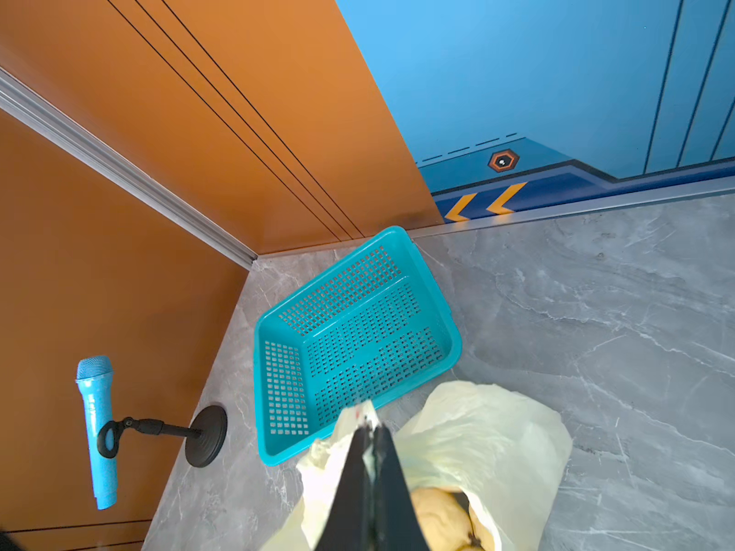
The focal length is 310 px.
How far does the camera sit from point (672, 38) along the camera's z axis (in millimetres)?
332

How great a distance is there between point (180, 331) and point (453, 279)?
679 mm

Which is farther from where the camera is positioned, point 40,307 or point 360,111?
point 40,307

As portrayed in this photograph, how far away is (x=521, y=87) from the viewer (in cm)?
40.5

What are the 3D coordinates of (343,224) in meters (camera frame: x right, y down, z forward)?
(-0.057, -0.114, 0.734)

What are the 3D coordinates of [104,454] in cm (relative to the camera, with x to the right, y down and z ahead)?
(-44.5, 28.3, 53.6)

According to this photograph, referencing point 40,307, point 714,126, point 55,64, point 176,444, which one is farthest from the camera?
point 176,444

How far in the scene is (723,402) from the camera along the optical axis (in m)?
0.338

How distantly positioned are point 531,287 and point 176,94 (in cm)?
64.9

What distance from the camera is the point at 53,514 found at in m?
0.587

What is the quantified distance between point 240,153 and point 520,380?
607 millimetres

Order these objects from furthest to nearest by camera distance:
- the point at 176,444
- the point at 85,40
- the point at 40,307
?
the point at 176,444, the point at 40,307, the point at 85,40

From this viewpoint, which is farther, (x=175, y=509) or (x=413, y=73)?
(x=175, y=509)

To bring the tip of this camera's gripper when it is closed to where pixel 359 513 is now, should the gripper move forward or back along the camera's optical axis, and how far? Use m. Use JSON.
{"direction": "back", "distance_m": 0.031}

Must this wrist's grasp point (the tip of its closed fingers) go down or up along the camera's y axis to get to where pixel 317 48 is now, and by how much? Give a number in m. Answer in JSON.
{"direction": "up", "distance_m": 0.330}

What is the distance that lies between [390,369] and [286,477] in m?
0.261

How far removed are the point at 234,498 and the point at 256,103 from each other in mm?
666

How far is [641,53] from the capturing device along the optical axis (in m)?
0.347

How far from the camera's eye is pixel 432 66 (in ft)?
1.327

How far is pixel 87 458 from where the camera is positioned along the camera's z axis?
0.630 metres

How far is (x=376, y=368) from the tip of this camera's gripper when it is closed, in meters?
0.484

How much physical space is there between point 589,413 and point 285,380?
1.590ft

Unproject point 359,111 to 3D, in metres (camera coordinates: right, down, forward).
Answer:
(-0.012, -0.237, 0.475)

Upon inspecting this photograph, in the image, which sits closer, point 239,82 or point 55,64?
point 239,82

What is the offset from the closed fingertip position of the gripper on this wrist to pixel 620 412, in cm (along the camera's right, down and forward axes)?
(30.9, 10.7, 28.1)

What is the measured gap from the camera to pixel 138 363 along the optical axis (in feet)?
2.332

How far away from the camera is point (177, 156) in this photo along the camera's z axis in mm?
639
